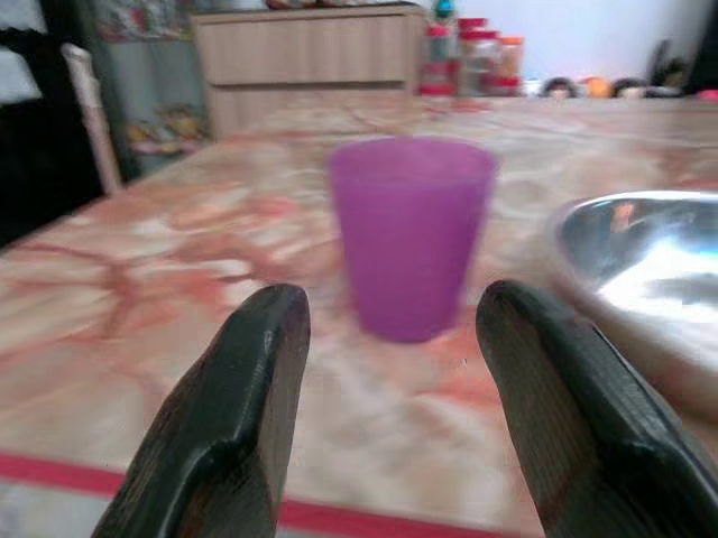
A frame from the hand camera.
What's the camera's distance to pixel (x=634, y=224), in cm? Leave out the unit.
24.0
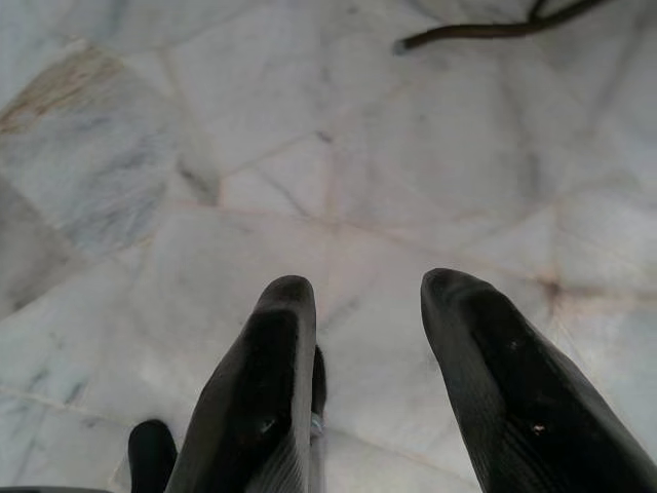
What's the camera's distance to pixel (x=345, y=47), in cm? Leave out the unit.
84.8
